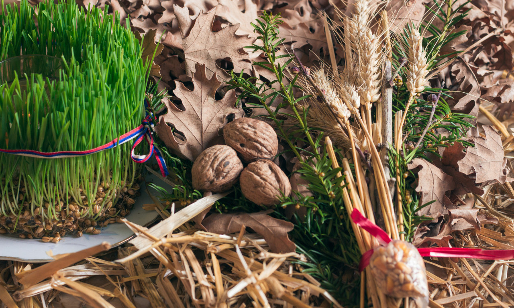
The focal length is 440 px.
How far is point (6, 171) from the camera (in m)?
0.267
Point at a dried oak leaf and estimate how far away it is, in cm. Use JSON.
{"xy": [196, 115], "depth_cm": 32.1}
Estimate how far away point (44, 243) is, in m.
0.291
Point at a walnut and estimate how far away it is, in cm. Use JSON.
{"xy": [251, 138], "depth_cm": 29.9}
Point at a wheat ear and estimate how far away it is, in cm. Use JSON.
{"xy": [414, 73], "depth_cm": 31.1}
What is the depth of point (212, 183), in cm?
29.0
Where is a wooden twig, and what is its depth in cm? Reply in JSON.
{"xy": [386, 115], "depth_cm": 30.9}
